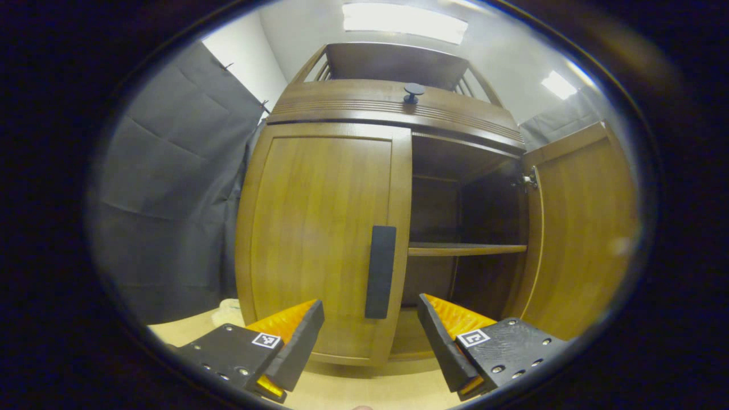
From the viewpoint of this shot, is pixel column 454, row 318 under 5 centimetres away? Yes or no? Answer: No
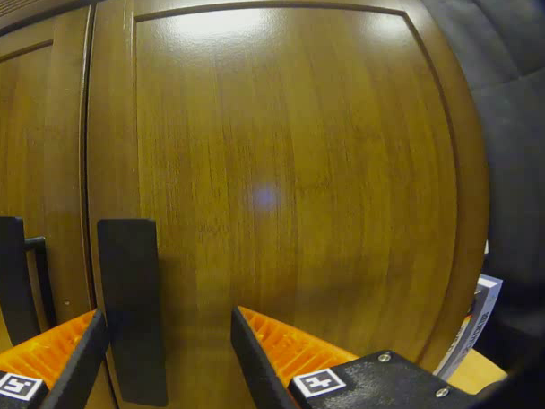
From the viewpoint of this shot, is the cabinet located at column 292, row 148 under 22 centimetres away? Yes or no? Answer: Yes
